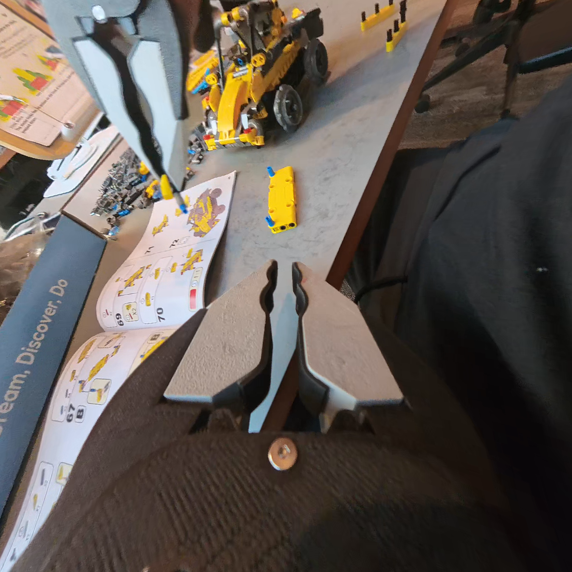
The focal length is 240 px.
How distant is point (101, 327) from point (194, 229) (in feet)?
0.456

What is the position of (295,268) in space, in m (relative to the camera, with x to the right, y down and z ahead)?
(0.005, -0.009, 0.123)

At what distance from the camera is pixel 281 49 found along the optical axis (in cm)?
25.6

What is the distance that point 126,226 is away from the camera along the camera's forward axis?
12.94 inches

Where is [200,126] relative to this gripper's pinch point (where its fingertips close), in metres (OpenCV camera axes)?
(-0.119, -0.208, 0.184)

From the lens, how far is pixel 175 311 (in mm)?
200

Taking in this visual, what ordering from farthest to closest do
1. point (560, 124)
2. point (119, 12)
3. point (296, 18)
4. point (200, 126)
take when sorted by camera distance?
point (200, 126), point (296, 18), point (119, 12), point (560, 124)

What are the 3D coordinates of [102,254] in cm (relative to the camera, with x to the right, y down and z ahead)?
(-24.4, -4.1, 31.8)

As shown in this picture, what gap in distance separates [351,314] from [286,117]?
240 millimetres

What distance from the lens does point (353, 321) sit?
3.52 inches

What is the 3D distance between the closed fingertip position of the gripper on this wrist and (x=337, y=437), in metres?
0.112

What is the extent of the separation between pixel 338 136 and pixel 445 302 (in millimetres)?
183

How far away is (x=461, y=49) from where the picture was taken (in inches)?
45.47

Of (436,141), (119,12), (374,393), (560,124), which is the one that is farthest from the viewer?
(436,141)

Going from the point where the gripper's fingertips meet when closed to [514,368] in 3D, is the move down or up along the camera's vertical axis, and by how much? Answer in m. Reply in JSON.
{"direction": "down", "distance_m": 0.050}

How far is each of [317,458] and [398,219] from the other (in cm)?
25.9

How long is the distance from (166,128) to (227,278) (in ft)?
0.403

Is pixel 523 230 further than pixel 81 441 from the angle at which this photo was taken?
No

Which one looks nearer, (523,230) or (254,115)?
(523,230)

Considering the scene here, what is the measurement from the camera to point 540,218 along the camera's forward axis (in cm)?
11.1

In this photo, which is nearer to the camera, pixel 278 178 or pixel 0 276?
pixel 278 178

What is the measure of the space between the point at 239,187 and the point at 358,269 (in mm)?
159

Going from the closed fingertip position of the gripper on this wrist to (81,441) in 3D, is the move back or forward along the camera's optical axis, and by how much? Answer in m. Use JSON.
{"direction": "forward", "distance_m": 0.019}

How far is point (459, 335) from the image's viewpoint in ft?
0.427

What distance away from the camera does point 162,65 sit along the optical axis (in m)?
0.157

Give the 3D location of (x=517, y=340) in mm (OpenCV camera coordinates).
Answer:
(97, 23, 101)

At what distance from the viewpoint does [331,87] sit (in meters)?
0.277
